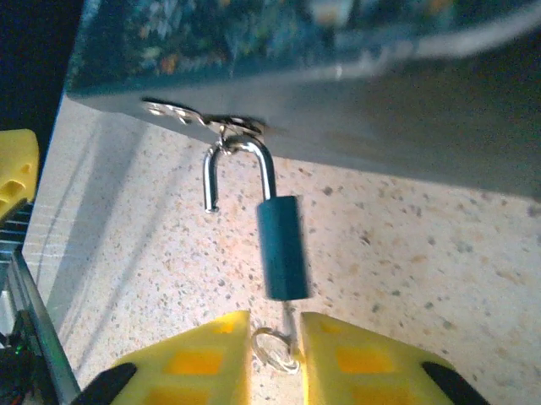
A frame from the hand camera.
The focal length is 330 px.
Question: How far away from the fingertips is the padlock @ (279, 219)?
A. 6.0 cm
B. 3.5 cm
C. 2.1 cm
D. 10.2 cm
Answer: B

